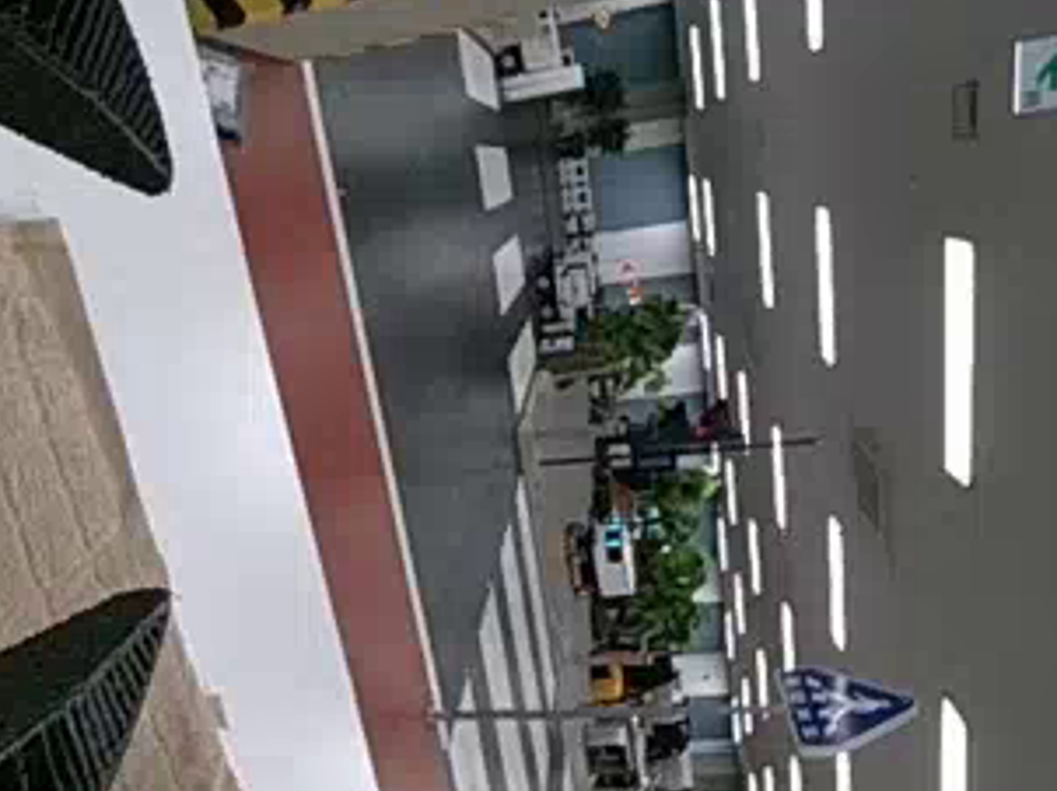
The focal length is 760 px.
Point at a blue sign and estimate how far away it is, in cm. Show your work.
Location: (841, 712)
Endpoints: (789, 712), (915, 712)
Size in pixels = 915 - 789 = 126 px
Actual size ~ 46.6 cm
Depth = focal length * actual size / size in pixels = 760 * 46.6 / 126 = 281.1 cm
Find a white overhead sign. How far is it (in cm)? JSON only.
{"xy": [1027, 61], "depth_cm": 247.8}
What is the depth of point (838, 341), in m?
5.994
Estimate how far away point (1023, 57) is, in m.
2.478
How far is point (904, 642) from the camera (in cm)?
518.5
